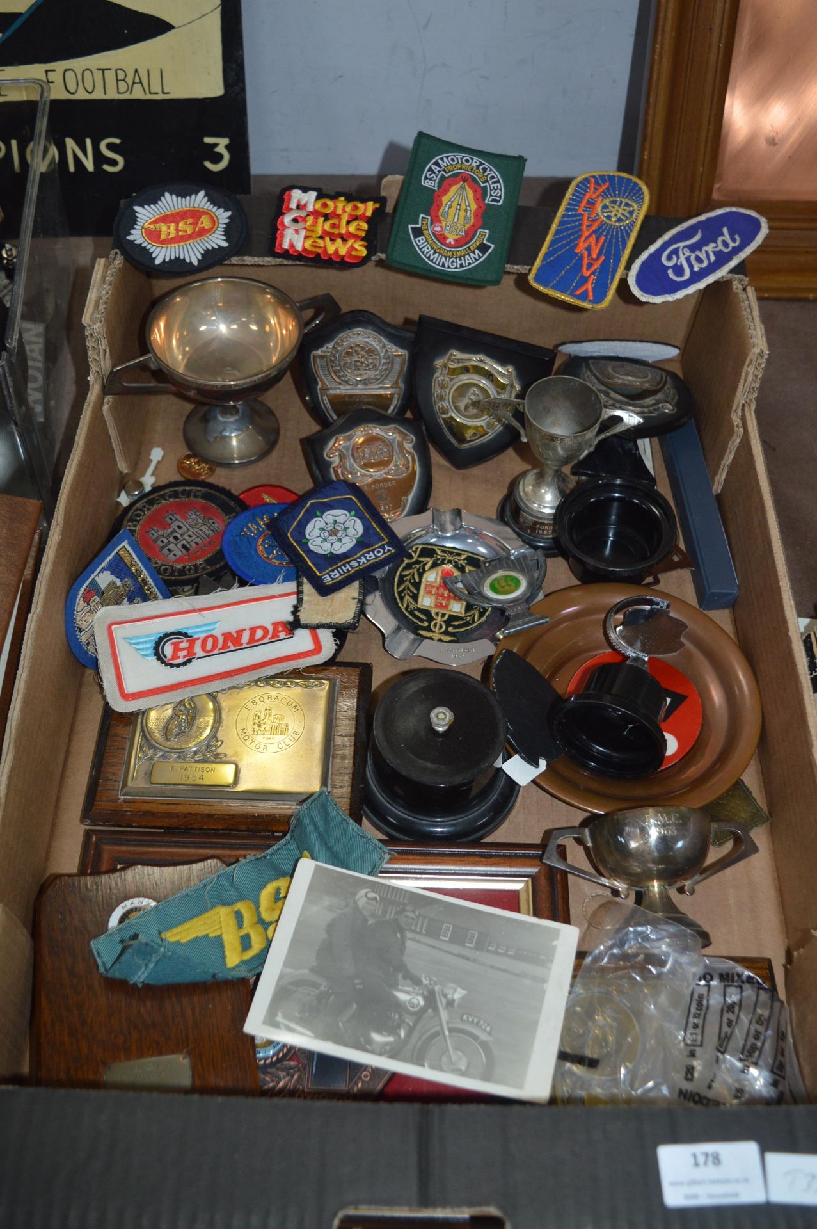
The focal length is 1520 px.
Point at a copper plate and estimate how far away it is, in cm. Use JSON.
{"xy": [700, 669], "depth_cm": 78.9}
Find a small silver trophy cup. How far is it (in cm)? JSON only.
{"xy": [652, 856], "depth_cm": 71.5}
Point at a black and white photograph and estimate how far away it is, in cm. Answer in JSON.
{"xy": [416, 983], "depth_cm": 68.6}
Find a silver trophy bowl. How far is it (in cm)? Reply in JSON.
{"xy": [224, 359], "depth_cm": 84.9}
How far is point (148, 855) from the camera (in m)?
0.739
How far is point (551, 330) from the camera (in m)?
0.914
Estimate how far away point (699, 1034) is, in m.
0.684
